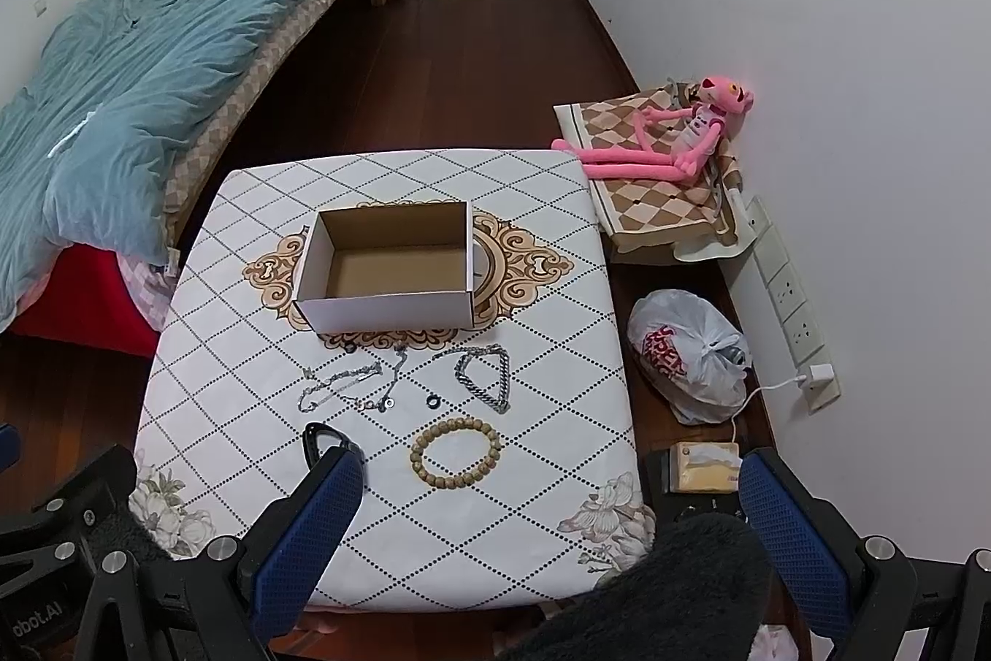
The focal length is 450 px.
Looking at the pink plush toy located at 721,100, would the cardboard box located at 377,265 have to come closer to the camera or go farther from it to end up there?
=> farther
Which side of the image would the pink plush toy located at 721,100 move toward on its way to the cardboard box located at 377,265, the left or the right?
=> left
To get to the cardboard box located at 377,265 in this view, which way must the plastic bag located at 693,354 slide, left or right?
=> left
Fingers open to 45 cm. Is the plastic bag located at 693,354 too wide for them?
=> no
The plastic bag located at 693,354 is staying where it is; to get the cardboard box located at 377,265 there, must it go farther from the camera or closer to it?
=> farther
